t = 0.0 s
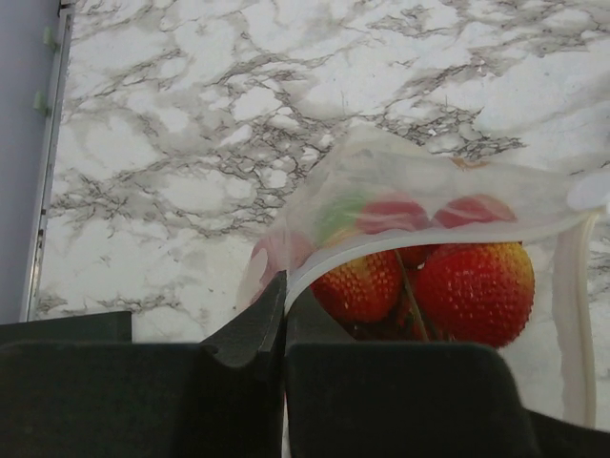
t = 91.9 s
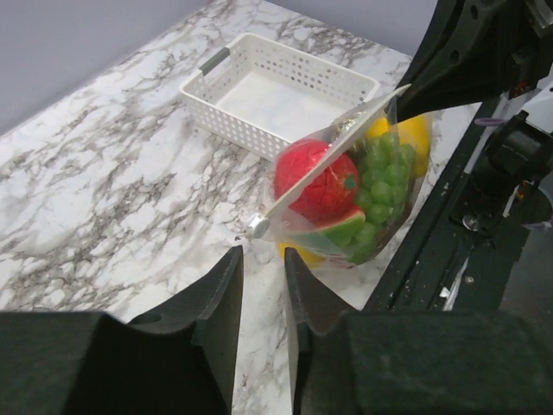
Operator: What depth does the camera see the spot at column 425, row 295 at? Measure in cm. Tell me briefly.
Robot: Roughly 47.7 cm from the viewpoint.
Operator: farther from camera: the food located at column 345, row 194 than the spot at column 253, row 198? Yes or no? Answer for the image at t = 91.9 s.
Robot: no
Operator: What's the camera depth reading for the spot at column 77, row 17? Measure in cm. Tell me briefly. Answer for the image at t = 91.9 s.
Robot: It's 65.0 cm away.
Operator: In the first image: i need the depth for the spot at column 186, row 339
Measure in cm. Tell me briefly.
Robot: Somewhere near 39.5 cm.
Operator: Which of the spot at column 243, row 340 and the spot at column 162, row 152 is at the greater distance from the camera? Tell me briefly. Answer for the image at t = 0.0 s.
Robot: I think the spot at column 162, row 152.
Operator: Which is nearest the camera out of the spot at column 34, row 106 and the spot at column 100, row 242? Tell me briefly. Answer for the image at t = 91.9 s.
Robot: That's the spot at column 100, row 242.
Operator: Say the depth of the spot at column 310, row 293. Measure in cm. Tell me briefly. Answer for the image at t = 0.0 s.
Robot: It's about 11.8 cm away.
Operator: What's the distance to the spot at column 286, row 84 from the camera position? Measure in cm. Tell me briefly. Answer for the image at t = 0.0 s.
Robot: Roughly 43.3 cm from the viewpoint.
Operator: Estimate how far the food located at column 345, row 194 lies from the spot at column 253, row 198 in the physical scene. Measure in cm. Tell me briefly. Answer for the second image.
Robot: The distance is about 31.3 cm.
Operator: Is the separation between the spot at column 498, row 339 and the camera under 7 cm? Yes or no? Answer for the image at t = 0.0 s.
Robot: no
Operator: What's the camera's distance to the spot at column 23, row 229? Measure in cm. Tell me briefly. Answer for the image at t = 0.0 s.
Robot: 48.2 cm.
